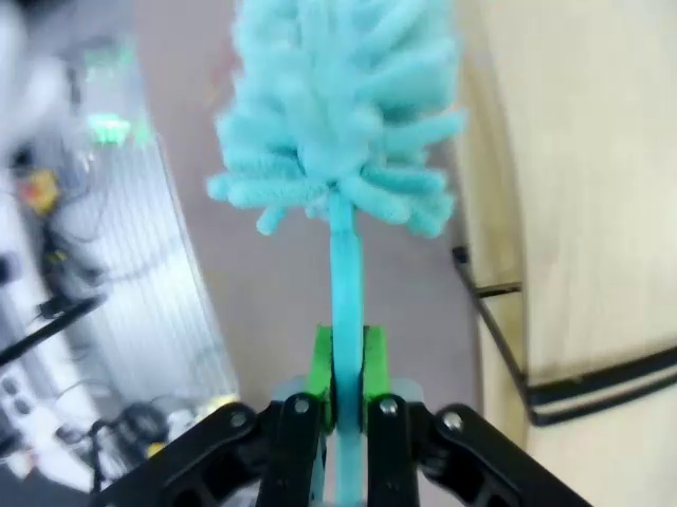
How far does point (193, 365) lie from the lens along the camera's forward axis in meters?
0.82

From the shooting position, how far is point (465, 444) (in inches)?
3.29

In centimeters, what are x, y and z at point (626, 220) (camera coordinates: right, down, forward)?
(15.8, -2.2, 16.6)

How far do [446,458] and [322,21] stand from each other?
124 mm

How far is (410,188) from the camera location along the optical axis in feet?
0.37

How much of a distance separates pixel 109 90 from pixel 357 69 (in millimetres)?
835

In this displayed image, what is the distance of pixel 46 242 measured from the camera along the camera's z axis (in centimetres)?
78.2

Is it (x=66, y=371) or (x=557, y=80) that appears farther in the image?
(x=66, y=371)

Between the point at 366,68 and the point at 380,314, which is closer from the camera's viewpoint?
the point at 366,68

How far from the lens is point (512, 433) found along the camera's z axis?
16.07 inches

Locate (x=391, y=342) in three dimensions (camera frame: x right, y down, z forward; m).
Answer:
(0.083, 0.127, 0.577)

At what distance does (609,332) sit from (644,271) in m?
0.04

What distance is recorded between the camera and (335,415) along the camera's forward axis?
0.12m

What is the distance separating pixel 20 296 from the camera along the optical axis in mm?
742

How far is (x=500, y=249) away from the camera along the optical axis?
35.9 cm

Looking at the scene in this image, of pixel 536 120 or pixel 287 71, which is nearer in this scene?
pixel 287 71

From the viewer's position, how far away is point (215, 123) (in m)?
0.53

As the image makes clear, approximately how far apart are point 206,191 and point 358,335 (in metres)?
0.50

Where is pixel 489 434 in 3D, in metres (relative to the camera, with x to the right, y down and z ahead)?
(0.039, 0.045, 0.086)

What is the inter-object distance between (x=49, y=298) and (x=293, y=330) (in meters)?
0.65

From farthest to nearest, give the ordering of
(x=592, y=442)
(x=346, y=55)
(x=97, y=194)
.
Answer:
(x=97, y=194), (x=592, y=442), (x=346, y=55)

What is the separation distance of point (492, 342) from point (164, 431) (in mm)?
897

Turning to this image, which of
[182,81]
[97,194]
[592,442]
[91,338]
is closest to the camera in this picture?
[592,442]
